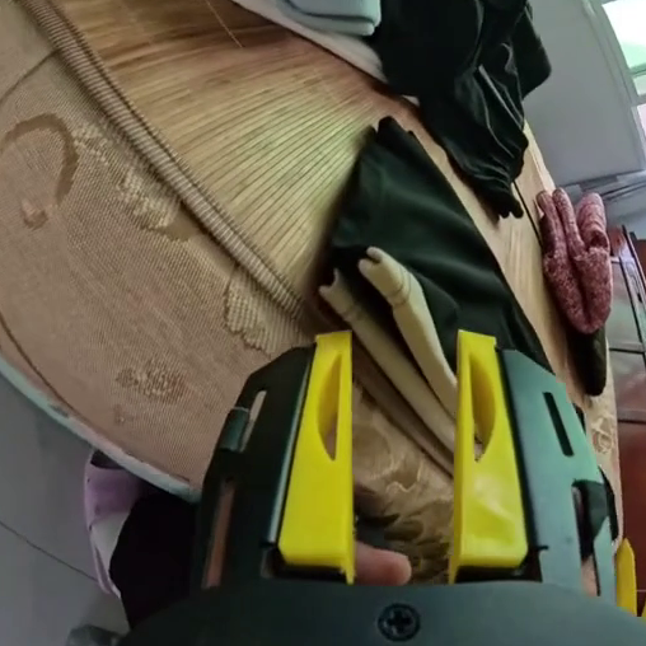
Looking at this photo, what's the depth of point [398, 419] in cm? Number only.
24.6
Quick one: depth of point [406, 129] in cm? Number only.
39.5
Which of point [640, 108] and point [613, 219] is at the greater distance from the camera?
point [613, 219]
